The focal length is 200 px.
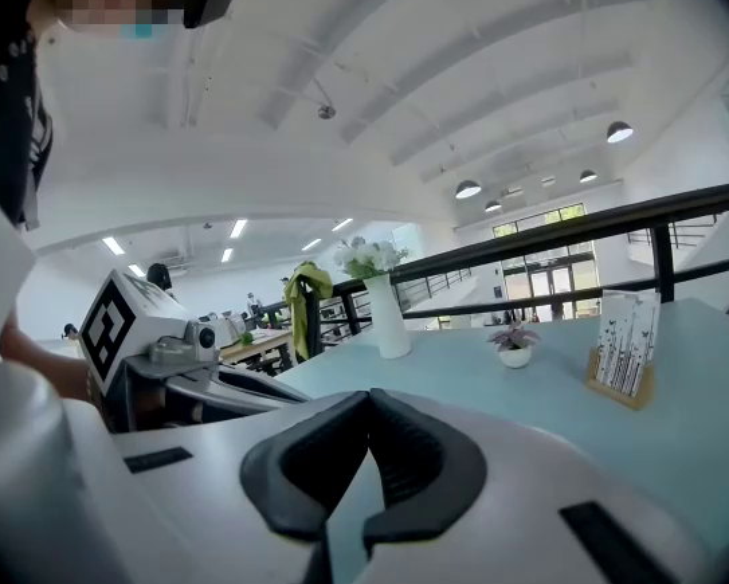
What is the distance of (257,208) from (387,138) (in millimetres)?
2744

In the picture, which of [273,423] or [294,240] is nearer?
[273,423]

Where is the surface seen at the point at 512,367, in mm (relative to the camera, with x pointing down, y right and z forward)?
(146, 281, 322)

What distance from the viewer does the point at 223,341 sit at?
4.921 feet

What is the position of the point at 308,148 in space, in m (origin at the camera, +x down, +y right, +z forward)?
(-2.272, -0.914, 2.767)

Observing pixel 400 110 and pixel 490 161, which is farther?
pixel 490 161

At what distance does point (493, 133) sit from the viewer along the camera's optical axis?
3.036m

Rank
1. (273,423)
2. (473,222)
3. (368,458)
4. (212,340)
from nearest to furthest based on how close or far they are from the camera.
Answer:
(273,423), (212,340), (368,458), (473,222)

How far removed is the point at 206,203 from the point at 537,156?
6429 millimetres

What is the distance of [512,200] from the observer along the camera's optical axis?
15.062 ft

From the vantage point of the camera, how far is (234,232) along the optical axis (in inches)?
154.37

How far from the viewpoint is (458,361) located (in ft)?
1.401

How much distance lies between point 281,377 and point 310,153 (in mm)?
3362

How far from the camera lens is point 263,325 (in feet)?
9.982

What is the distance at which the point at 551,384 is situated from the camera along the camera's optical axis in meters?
0.237

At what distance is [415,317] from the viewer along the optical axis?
0.913 meters

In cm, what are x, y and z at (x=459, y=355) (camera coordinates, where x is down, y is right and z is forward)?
(15.5, 23.0, 45.2)

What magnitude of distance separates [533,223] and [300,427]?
22.463 ft

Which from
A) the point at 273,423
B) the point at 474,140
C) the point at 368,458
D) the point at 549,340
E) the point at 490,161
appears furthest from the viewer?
the point at 490,161

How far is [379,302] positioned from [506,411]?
0.394 m

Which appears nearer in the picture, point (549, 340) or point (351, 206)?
point (549, 340)

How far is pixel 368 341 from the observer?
0.764m

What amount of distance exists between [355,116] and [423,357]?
3620mm
